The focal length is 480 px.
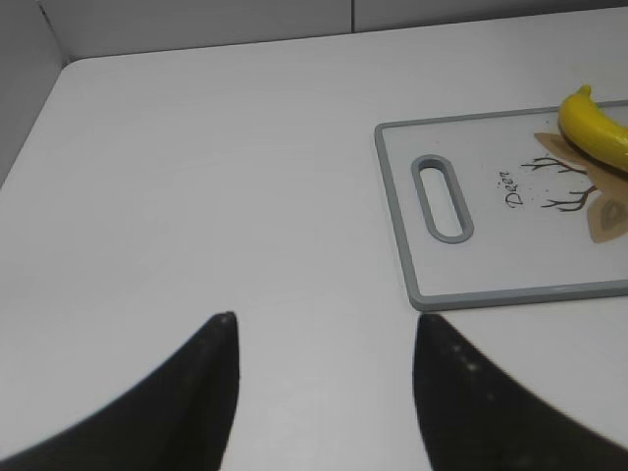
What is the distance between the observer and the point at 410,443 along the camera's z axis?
0.317 metres

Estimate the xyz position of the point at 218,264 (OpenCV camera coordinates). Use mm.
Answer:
(-86, 38, 421)

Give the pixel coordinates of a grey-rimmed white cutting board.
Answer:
(432,295)

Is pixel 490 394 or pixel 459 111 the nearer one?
pixel 490 394

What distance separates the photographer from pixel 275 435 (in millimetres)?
326

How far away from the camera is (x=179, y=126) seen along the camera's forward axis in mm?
551

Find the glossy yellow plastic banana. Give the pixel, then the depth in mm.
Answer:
[599,130], 444 mm

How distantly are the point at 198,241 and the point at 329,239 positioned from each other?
11.9 centimetres

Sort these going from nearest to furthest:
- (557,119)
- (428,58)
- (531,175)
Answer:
(531,175)
(557,119)
(428,58)

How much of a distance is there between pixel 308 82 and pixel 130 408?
55.0cm

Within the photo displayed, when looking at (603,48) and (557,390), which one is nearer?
(557,390)

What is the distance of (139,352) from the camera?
1.222 ft

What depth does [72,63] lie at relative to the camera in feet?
2.153

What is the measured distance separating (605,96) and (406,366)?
0.392 meters

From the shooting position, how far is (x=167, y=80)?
2.010ft

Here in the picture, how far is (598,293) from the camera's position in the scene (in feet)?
1.230

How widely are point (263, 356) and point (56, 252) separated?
225 mm

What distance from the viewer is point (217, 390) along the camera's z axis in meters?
0.099

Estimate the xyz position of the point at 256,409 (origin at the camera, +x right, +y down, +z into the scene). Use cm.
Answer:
(-4.2, 13.2, 33.8)
